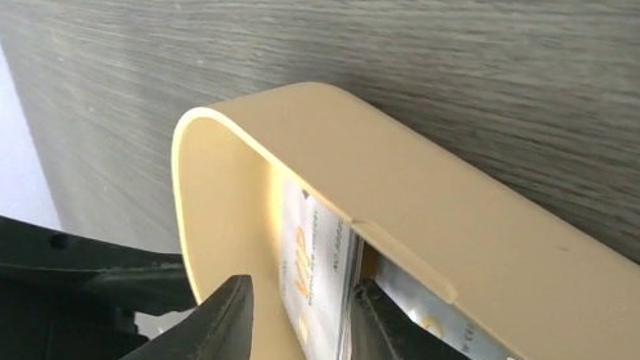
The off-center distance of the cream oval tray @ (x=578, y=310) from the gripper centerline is 0.049 m right.
